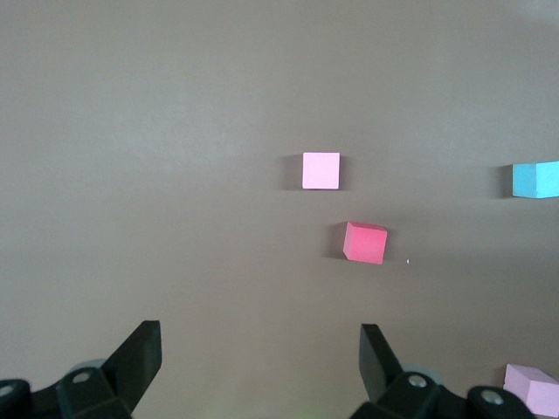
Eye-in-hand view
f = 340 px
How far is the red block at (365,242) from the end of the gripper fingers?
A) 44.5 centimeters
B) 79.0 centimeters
A
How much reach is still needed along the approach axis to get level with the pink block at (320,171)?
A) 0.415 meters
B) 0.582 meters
A
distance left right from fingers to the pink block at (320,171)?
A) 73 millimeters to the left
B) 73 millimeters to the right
B
